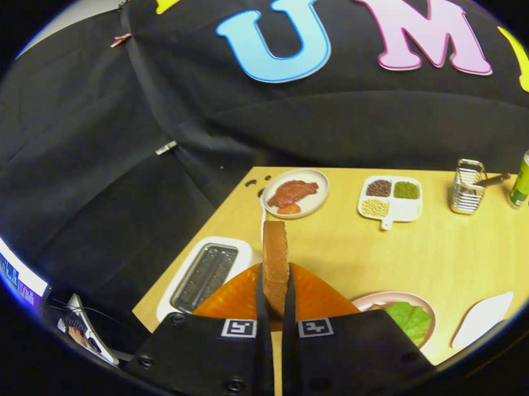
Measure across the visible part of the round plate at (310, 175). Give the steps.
Real size: about 21.7 cm
Edges: (261, 204), (328, 184)
Size in pixels = sqrt((328 - 261)^2 + (204 - 184)^2) = 70 px
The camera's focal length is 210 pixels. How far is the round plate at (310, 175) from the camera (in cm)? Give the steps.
Depth = focal length * real size / size in pixels = 210 * 21.7 / 70 = 65.1 cm
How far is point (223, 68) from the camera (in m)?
0.59
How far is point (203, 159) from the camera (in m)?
0.97
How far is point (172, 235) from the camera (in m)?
0.91
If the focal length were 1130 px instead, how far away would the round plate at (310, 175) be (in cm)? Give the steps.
Depth = focal length * real size / size in pixels = 1130 * 21.7 / 70 = 350.3 cm
